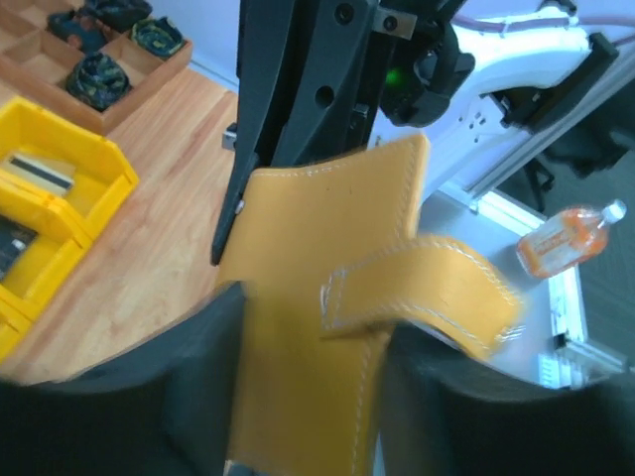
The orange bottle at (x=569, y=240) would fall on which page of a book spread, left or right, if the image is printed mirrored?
left
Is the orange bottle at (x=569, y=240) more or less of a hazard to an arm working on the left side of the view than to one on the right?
less
